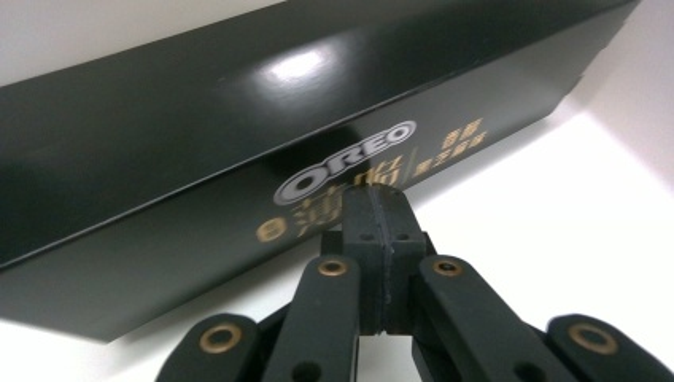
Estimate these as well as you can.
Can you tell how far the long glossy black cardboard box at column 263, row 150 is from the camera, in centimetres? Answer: 7.9 cm
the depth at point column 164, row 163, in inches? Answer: 3.1 in
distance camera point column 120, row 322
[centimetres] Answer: 10.1 cm
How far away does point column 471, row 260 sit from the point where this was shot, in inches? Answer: 4.9 in
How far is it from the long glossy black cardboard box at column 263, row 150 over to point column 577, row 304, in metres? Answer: 0.120 m
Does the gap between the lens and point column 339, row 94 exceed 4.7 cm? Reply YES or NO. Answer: YES
